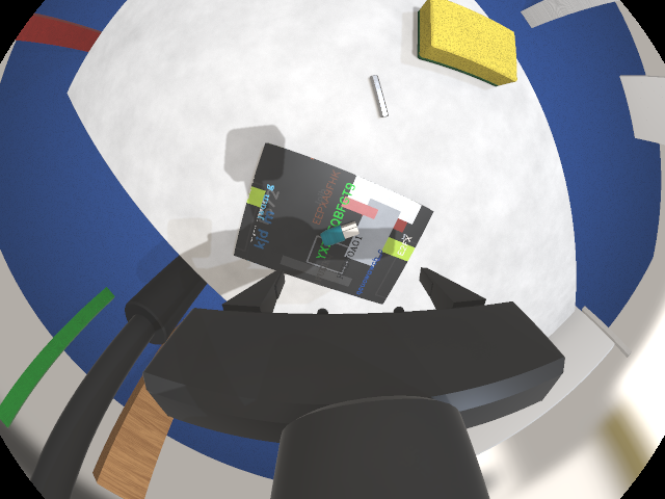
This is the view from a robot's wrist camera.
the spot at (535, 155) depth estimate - 21.4 centimetres
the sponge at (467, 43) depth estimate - 13.6 centimetres
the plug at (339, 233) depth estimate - 22.6 centimetres
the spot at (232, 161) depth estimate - 21.7 centimetres
